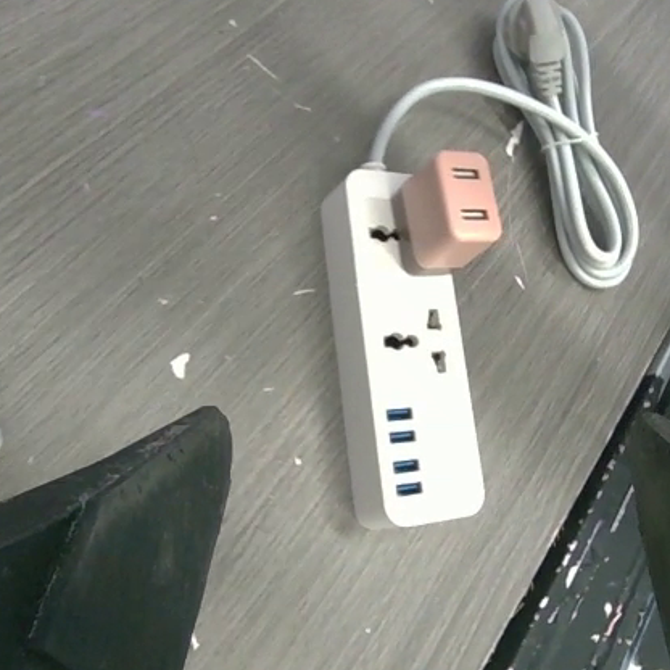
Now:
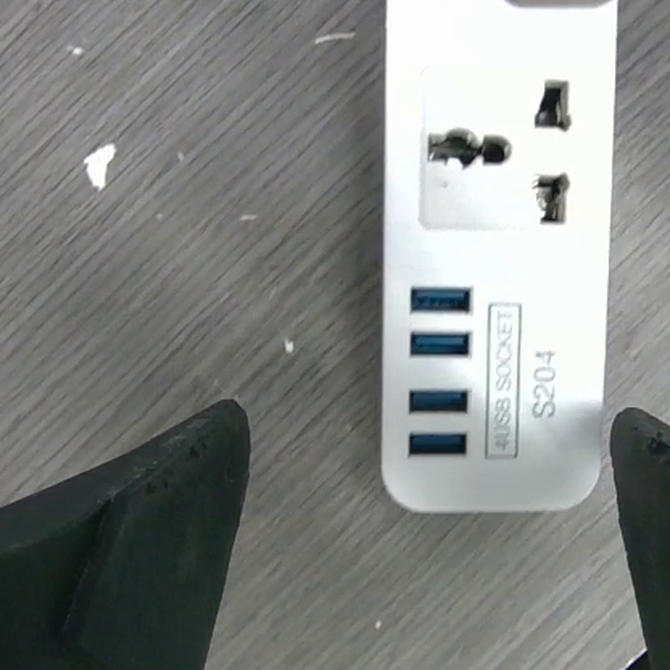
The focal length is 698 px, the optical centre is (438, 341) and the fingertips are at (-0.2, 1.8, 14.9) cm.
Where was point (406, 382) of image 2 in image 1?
[391, 457]
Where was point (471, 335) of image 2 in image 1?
[415, 431]
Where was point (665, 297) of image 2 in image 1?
[484, 411]
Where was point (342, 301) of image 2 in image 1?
[324, 432]
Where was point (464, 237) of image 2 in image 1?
[405, 382]
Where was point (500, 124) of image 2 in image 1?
[411, 329]
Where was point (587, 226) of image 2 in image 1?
[456, 373]
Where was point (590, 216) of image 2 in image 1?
[457, 369]
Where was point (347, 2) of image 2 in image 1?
[308, 274]
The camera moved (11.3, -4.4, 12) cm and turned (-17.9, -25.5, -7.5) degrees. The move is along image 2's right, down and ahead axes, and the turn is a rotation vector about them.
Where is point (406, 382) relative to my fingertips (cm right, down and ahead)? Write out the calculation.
In image 1: (391, 457)
Lens distortion: small
Without the rotation = (391, 457) rotated by (17.9, 25.5, 7.5) degrees = (715, 249)
Shift in x = 715 - 406 = 309 px
Pixels from centre = 715 - 438 = 277 px
Depth = (focal length · move right - pixels from centre · move ahead) / shift = (698 · 11.3 - 277 · 12) / 309 = (7887.4 - 3324) / 309 = 4563.4 / 309 = 14.8 cm
Right of the camera = (x - centre x) · depth / focal length = (406 - 438) · 14.8 / 698 = -0.7 cm
Down from the camera = (y - centre y) · depth / focal length = (382 - 341) · 14.8 / 698 = 0.9 cm
From the fingertips = (right, down, depth) - fingertips = (-0.7, 0.9, 14.8) - (-0.2, 1.8, 14.9) = (-0.5, -0.9, -0.1) cm
Between the fingers? maybe
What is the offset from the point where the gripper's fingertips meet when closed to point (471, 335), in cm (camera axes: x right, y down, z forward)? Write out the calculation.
In image 1: (415, 431)
Lens distortion: small
Without the rotation = (415, 431) rotated by (17.9, 25.5, 7.5) degrees = (749, 224)
Shift in x = 749 - 471 = 278 px
Pixels from centre = 749 - 438 = 311 px
Depth = (focal length · move right - pixels from centre · move ahead) / shift = (698 · 11.3 - 311 · 12) / 278 = (7887.4 - 3732) / 278 = 4155.4 / 278 = 14.9 cm
Right of the camera = (x - centre x) · depth / focal length = (471 - 438) · 14.9 / 698 = 0.7 cm
Down from the camera = (y - centre y) · depth / focal length = (335 - 341) · 14.9 / 698 = -0.1 cm
From the fingertips = (right, down, depth) - fingertips = (0.7, -0.1, 14.9) - (-0.2, 1.8, 14.9) = (0.9, -1.9, 0.0) cm
Between the fingers? maybe
